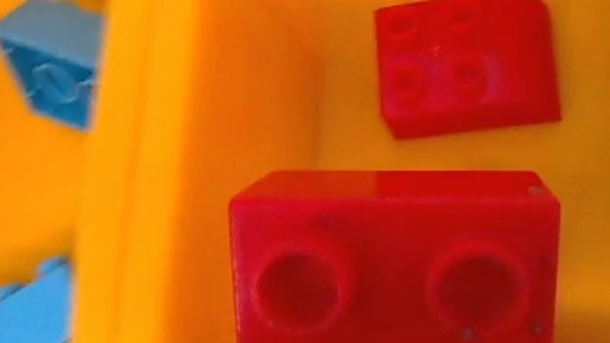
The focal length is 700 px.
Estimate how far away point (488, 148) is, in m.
0.196
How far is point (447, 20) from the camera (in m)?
0.182
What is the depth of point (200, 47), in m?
0.136
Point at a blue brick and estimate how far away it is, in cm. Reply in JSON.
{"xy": [47, 39], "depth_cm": 19.3}
